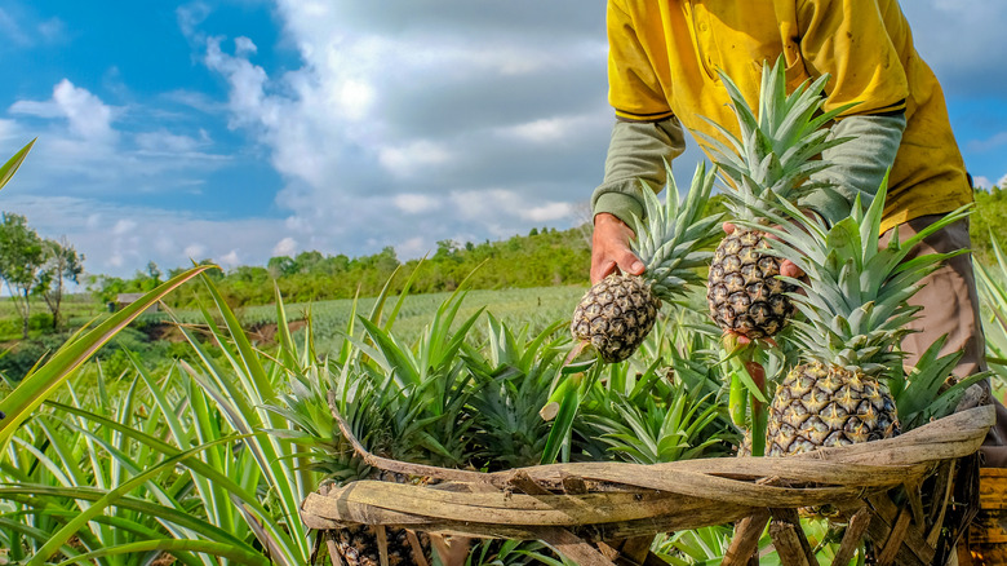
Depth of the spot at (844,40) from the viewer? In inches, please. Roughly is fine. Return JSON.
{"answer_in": 45}
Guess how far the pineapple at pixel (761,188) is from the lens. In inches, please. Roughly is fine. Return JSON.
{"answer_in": 37}
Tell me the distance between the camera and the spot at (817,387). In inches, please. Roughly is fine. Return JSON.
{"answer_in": 32}
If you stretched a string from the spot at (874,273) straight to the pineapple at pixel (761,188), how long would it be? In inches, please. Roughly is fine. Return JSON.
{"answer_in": 7}
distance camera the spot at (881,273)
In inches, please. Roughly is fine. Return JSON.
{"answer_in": 33}
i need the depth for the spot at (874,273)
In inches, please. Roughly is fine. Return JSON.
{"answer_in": 33}
